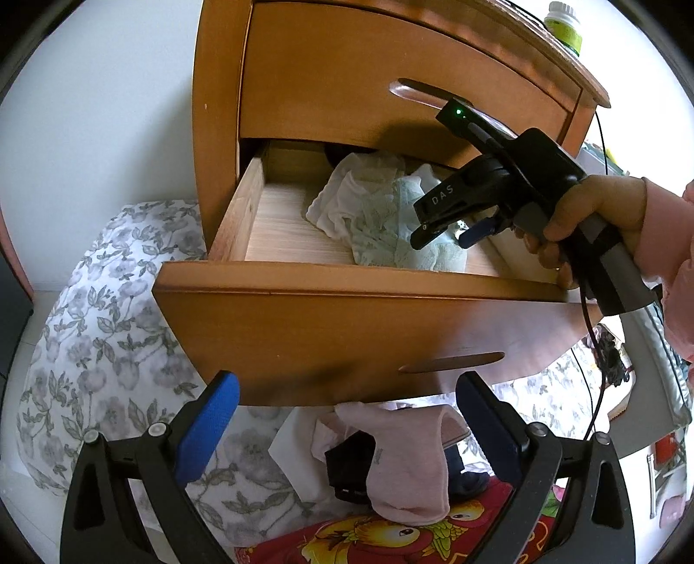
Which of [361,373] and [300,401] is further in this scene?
[300,401]

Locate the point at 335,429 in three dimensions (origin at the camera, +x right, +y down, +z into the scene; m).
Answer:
(-0.012, 0.141, 0.261)

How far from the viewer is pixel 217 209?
0.263 metres

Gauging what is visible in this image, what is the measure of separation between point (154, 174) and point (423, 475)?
0.826 m

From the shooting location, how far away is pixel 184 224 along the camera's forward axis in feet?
1.706

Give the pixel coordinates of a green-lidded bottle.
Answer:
(564,21)

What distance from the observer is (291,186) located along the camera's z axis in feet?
1.147

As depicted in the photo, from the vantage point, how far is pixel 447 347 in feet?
0.530

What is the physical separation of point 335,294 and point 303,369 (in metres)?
0.070

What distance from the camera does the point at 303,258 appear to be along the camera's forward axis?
0.261 metres

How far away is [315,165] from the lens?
0.350 metres

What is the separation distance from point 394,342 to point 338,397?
0.287 feet

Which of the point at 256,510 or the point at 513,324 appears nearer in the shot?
the point at 513,324

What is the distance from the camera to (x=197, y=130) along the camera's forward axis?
0.190 meters

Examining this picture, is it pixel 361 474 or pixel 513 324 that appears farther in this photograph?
pixel 361 474

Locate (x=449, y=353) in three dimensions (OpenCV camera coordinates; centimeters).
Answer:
(7.0, 3.8, 16.9)

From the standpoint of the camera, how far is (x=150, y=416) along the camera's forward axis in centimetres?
26.2

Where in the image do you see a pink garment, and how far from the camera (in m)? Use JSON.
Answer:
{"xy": [403, 468], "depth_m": 0.187}

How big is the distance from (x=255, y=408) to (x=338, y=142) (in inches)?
12.98
